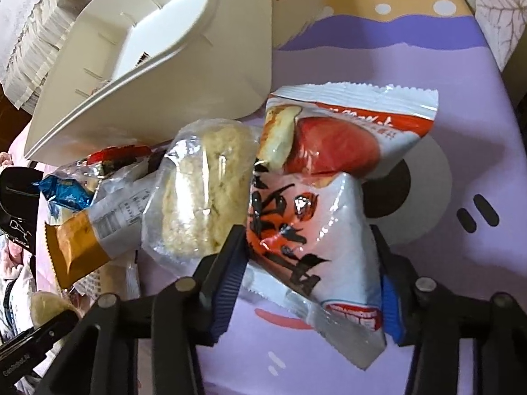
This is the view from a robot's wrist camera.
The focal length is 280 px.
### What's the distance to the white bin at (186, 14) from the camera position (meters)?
It's about 0.277 m away.

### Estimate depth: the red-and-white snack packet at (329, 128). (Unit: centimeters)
10.3 cm, roughly.

